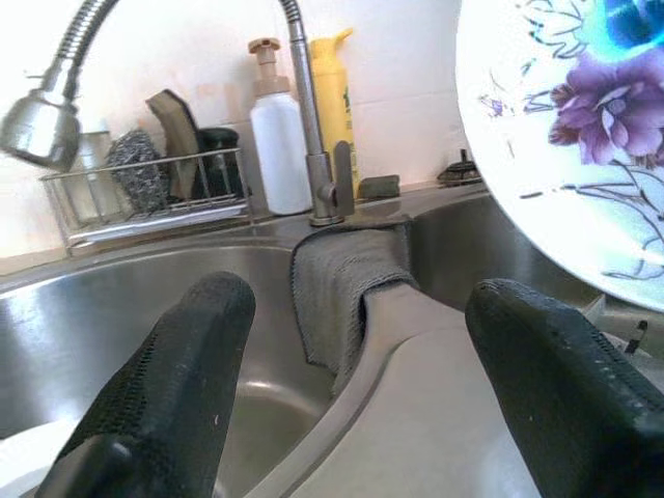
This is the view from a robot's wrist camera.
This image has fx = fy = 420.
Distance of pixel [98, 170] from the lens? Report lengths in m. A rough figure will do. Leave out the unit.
0.44
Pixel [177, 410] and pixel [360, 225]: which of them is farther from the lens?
pixel [360, 225]
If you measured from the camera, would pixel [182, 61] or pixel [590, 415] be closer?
pixel [590, 415]
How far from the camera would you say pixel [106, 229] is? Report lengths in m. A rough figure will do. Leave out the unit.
0.44
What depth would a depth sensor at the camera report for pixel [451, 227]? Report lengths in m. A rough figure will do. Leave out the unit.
0.46
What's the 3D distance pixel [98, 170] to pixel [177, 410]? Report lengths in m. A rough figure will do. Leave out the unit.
0.45
